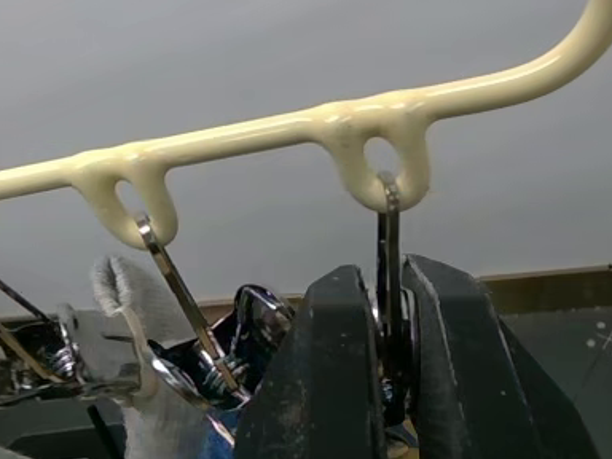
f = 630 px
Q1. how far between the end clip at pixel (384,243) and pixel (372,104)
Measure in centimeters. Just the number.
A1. 2.2

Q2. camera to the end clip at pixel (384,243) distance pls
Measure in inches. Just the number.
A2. 3.8

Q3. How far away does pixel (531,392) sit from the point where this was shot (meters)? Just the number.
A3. 0.068

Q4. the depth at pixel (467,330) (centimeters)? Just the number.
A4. 7.5

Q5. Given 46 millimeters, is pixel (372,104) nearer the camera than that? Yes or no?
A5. no

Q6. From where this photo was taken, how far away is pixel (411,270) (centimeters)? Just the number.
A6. 9.0

